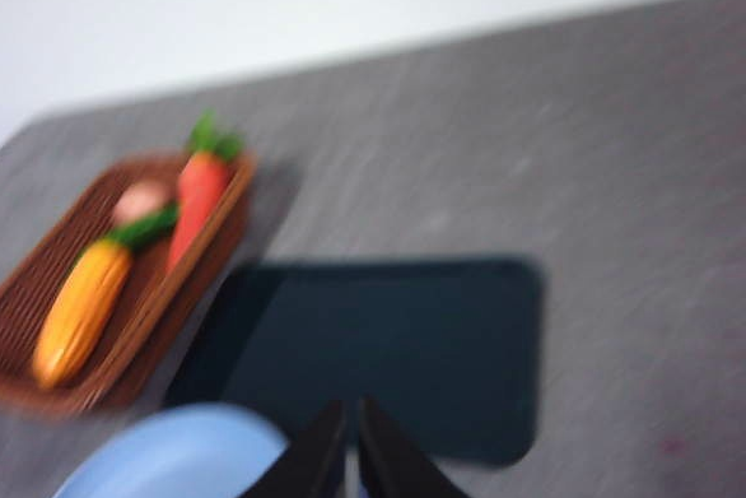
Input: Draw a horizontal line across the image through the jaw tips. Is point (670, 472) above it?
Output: no
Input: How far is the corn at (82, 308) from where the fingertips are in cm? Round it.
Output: 42
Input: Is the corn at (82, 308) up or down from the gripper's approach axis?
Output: down
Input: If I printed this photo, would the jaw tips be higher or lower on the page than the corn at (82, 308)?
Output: lower
